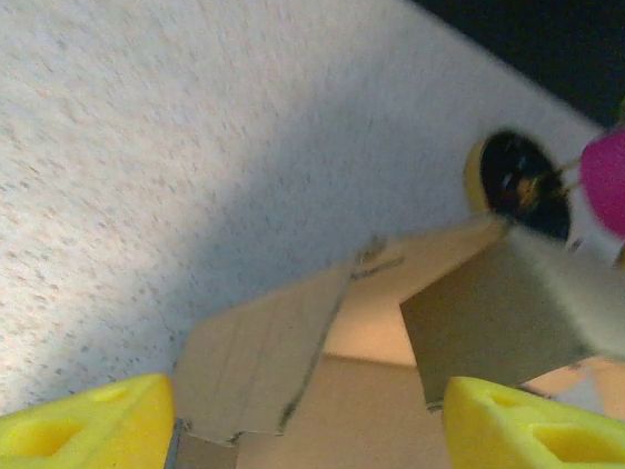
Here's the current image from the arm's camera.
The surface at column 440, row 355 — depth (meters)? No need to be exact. It's 0.15 meters away.
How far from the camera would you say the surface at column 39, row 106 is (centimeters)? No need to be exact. It's roughly 29 centimeters from the lens.
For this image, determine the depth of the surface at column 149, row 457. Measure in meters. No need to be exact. It's roughly 0.08 meters from the lens.
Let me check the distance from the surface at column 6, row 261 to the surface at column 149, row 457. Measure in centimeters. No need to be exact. 24 centimeters
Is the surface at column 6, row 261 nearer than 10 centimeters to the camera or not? No.
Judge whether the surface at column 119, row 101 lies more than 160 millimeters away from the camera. Yes.
